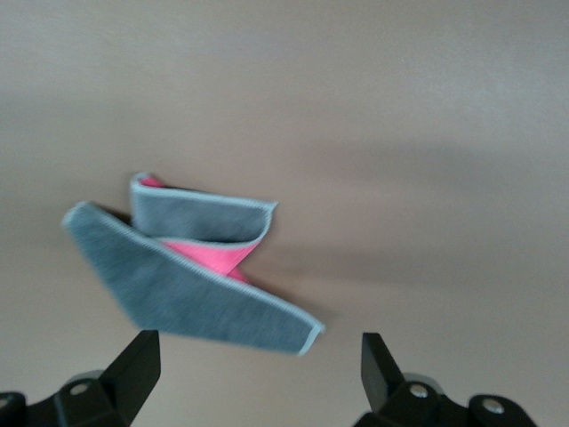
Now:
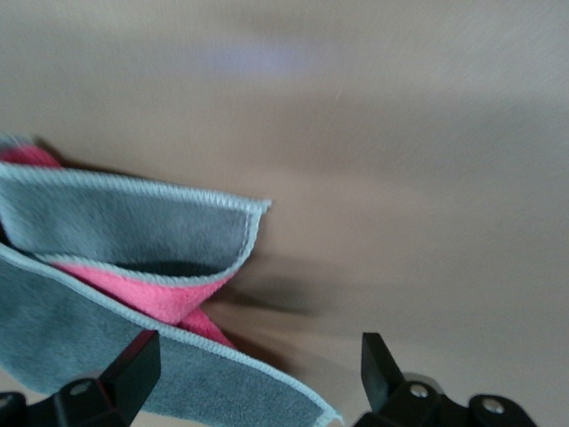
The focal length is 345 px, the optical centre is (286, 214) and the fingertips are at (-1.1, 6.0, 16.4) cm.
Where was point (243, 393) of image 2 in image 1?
[265, 320]
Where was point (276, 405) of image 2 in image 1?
[285, 326]
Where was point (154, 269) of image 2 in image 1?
[214, 242]
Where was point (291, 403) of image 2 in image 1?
[294, 324]
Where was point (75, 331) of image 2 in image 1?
[167, 283]
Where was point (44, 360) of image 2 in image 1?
[148, 302]
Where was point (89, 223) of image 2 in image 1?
[180, 217]
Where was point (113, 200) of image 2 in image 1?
[192, 205]
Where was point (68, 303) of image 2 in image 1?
[165, 265]
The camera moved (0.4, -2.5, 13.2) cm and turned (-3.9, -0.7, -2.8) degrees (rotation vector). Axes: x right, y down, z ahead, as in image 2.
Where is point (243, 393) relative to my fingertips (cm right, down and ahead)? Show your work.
In image 1: (265, 320)
Lens distortion: small
With the camera's turn undone = (265, 320) rotated by (3.9, 0.7, 2.8) degrees = (265, 294)
Disparity in y = 294 - 393 = -99 px
Pixels from centre = 294 - 214 = 80 px
Depth = (focal length * move down - pixels from centre * move ahead) / disparity = (345 * (-2.5) - 80 * 13.2) / (-99) = (-862.5 - 1056) / (-99) = -1918.5 / (-99) = 19.4 cm
Right of the camera = (x - centre x) * depth / focal length = (243 - 286) * 19.4 / 345 = -2.4 cm
Down from the camera = (y - centre y) * depth / focal length = (393 - 214) * 19.4 / 345 = 10.1 cm
From the fingertips = (right, down, depth) - fingertips = (-2.4, 10.1, 19.4) - (-1.1, 6.0, 16.4) = (-1.3, 4.1, 3.0) cm
Between the fingers? no
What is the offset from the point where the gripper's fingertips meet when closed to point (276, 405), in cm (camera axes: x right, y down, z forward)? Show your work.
In image 1: (285, 326)
Lens distortion: small
With the camera's turn undone = (285, 326) rotated by (3.9, 0.7, 2.8) degrees = (284, 300)
Disparity in y = 300 - 405 = -105 px
Pixels from centre = 300 - 214 = 86 px
Depth = (focal length * move down - pixels from centre * move ahead) / disparity = (345 * (-2.5) - 86 * 13.2) / (-105) = (-862.5 - 1135.2) / (-105) = -1997.7 / (-105) = 19.0 cm
Right of the camera = (x - centre x) * depth / focal length = (276 - 286) * 19.0 / 345 = -0.6 cm
Down from the camera = (y - centre y) * depth / focal length = (405 - 214) * 19.0 / 345 = 10.5 cm
From the fingertips = (right, down, depth) - fingertips = (-0.6, 10.5, 19.0) - (-1.1, 6.0, 16.4) = (0.5, 4.5, 2.6) cm
Between the fingers? no
